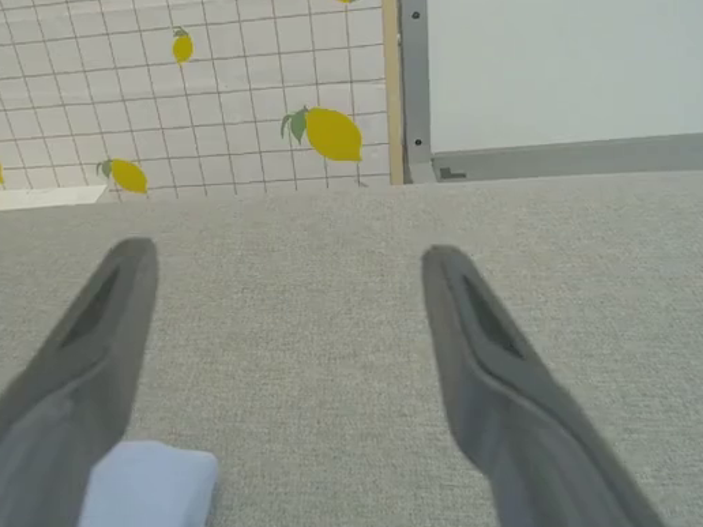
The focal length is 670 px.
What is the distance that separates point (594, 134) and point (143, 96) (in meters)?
0.770

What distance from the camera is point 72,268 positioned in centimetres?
42.4

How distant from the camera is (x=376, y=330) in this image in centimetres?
35.5

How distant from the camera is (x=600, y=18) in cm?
109.3

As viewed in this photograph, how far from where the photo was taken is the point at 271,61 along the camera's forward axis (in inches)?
37.71

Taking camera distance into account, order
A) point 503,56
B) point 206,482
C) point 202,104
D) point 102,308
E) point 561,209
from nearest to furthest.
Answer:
point 102,308
point 206,482
point 561,209
point 202,104
point 503,56

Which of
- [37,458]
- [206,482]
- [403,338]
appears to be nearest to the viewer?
[37,458]

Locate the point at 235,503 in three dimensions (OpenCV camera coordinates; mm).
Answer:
(-46, 95, 271)

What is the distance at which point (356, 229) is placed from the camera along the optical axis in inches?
17.82

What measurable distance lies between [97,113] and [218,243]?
67.8 cm

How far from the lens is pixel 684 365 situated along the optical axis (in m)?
0.333

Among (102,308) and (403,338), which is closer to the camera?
(102,308)

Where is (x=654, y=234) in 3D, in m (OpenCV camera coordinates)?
(0.182, -0.018, 0.431)

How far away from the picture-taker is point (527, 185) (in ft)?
1.630

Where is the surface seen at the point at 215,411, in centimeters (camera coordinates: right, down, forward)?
(-6.3, 6.8, 31.2)

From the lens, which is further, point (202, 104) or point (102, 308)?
point (202, 104)

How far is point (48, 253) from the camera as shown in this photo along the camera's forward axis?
1.453ft

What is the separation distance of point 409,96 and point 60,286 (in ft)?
2.713

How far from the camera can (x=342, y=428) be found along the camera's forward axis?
30.2 cm

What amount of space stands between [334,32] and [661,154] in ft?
2.092

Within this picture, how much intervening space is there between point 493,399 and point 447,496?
0.201 meters

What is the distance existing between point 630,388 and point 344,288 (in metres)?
0.150
